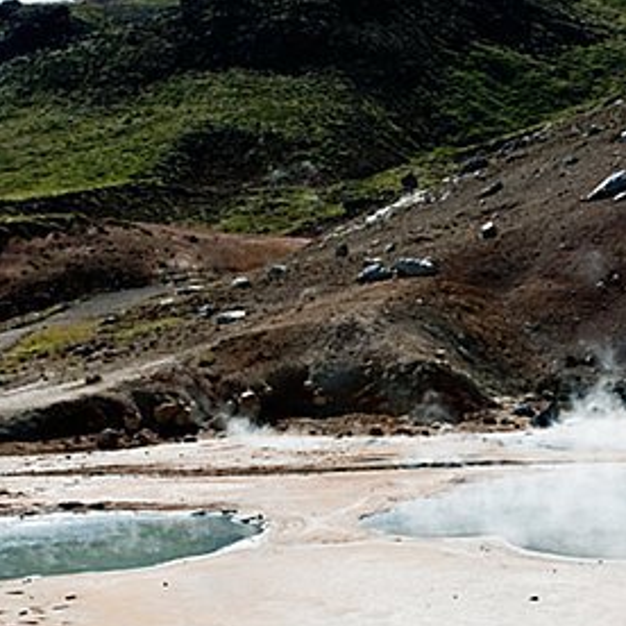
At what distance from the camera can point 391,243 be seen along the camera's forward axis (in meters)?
56.1

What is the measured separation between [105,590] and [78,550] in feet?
16.6

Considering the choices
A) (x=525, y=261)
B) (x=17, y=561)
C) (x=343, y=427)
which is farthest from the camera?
(x=525, y=261)

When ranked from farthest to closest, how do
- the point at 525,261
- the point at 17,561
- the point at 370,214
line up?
the point at 370,214
the point at 525,261
the point at 17,561

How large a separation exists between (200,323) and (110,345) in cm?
337

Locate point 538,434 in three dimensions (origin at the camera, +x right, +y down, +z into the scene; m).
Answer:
(6.64, 3.55, 40.56)

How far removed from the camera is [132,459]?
39.3 meters

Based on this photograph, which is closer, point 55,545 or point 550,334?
point 55,545

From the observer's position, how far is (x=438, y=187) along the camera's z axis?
6571cm

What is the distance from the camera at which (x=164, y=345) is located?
161 feet

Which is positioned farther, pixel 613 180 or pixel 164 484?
pixel 613 180

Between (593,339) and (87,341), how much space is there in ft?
60.6

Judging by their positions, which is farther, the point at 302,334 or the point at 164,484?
the point at 302,334

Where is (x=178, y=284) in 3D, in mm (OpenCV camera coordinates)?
(-6313, -1285, 66174)

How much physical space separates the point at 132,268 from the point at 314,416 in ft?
88.6

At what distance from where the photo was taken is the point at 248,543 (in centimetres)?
2749

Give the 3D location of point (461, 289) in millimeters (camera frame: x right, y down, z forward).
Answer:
(5270, -838, 49440)

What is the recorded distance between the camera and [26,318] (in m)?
60.5

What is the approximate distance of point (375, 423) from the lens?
42.6 metres

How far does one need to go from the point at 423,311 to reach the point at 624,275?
754 centimetres

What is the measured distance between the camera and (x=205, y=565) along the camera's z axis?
2531 centimetres

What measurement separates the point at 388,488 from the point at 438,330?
14.2m

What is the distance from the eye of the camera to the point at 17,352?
2057 inches
